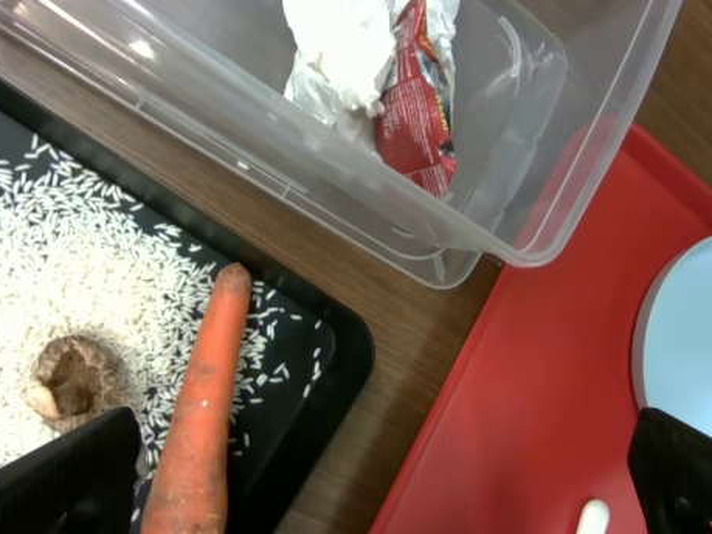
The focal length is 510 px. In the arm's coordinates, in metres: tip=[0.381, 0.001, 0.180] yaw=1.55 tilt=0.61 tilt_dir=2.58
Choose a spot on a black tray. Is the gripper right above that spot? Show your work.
Black tray: pixel (312, 348)
Where the gripper would land: (269, 337)
Error right in the image ≈ 0.023 m
Error up in the image ≈ -0.007 m
Image right, in the arm's axes = (cos(yaw), sin(yaw)) = (cos(1.55), sin(1.55)) = (0.021, 1.000)
Image up, in the arm's axes = (-sin(yaw), cos(yaw)) = (-1.000, 0.021)
Move = error right * image right + error up * image up = 0.023 * (0.021, 1.000) + (-0.007) * (-1.000, 0.021) = (0.007, 0.023) m
Goal = tip + move = (0.381, 0.001) + (0.007, 0.023) = (0.388, 0.024) m
Length of the move = sqrt(0.007^2 + 0.023^2) = 0.024 m
Lined up (within 0.02 m)? 0.024 >= 0.02, so no
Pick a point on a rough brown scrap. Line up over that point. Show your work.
Rough brown scrap: pixel (70, 381)
Where the gripper would land: (269, 337)
Error right in the image ≈ -0.089 m
Error up in the image ≈ -0.015 m
Image right, in the arm's axes = (cos(yaw), sin(yaw)) = (cos(1.55), sin(1.55)) = (0.021, 1.000)
Image up, in the arm's axes = (-sin(yaw), cos(yaw)) = (-1.000, 0.021)
Move = error right * image right + error up * image up = -0.089 * (0.021, 1.000) + (-0.015) * (-1.000, 0.021) = (0.013, -0.089) m
Goal = tip + move = (0.381, 0.001) + (0.013, -0.089) = (0.394, -0.088) m
Length of the move = sqrt(0.013^2 + (-0.089)^2) = 0.090 m
Lined up to begin with (within 0.02 m)? 0.090 >= 0.02, so no
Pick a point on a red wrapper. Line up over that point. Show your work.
Red wrapper: pixel (418, 118)
Where the gripper would land: (269, 337)
Error right in the image ≈ 0.062 m
Error up in the image ≈ 0.109 m
Image right, in the arm's axes = (cos(yaw), sin(yaw)) = (cos(1.55), sin(1.55)) = (0.021, 1.000)
Image up, in the arm's axes = (-sin(yaw), cos(yaw)) = (-1.000, 0.021)
Move = error right * image right + error up * image up = 0.062 * (0.021, 1.000) + 0.109 * (-1.000, 0.021) = (-0.108, 0.064) m
Goal = tip + move = (0.381, 0.001) + (-0.108, 0.064) = (0.273, 0.065) m
Length of the move = sqrt((-0.108)^2 + 0.064^2) = 0.126 m
Lined up to begin with (within 0.02 m)? 0.126 >= 0.02, so no
